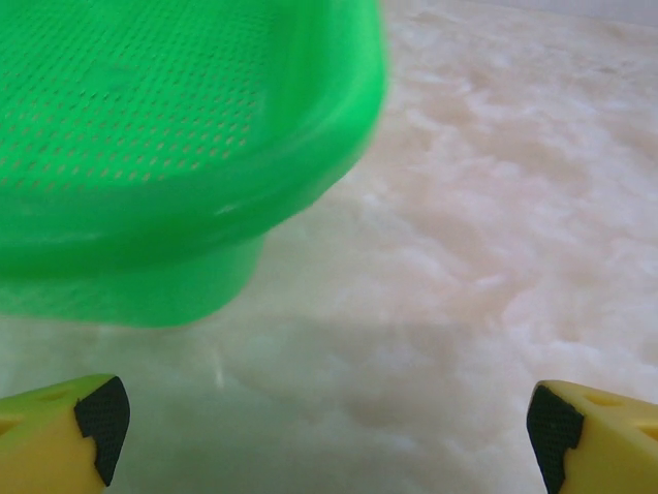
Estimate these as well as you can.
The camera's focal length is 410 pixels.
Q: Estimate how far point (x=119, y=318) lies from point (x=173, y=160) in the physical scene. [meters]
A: 0.09 m
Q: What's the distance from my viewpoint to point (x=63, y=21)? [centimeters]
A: Approximately 27 cm.
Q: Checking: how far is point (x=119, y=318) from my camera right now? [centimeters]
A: Approximately 14 cm.
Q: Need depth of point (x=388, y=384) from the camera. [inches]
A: The camera is 6 in from point (x=388, y=384).
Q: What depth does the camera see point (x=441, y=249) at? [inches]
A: About 8 in from the camera.
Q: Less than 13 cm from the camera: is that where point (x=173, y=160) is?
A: no
